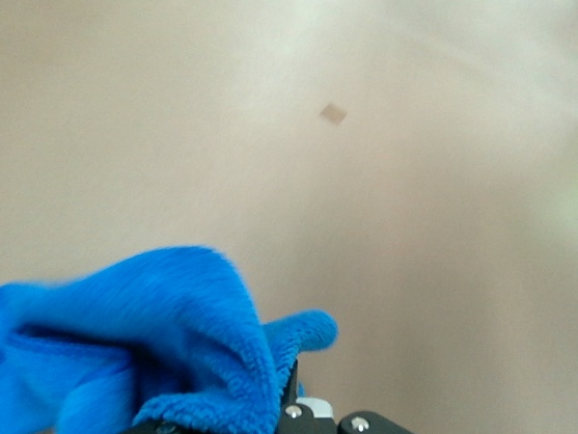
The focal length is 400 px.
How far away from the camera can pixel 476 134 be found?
505 millimetres

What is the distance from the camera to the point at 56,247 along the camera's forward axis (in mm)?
266

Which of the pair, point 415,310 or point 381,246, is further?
point 381,246

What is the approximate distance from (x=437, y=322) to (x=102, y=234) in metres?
0.262

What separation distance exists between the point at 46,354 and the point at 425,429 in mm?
230

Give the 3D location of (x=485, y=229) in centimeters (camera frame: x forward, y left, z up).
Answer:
(40.0, -19.9, -1.3)

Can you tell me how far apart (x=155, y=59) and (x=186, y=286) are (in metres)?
0.334

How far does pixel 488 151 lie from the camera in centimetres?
49.0

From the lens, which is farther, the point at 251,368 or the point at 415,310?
the point at 415,310

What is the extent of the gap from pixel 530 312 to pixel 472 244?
0.256ft

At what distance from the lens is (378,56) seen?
0.550m

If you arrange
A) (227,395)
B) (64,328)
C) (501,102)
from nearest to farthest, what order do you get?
(227,395) < (64,328) < (501,102)

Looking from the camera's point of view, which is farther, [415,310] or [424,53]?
[424,53]

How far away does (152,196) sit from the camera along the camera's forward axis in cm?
31.0

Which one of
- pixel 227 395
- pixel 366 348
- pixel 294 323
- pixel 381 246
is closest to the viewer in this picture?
pixel 227 395

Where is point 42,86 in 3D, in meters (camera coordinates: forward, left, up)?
(0.344, 0.207, 0.109)

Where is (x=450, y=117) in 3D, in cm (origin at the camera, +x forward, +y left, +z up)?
(51.0, -20.7, 12.6)

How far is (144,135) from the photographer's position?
345 millimetres

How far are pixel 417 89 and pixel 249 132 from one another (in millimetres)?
265

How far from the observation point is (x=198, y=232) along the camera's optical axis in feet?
0.997

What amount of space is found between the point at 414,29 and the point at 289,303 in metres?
0.546

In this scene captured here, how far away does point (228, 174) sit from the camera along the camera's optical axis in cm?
34.6

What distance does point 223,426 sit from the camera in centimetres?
10.8
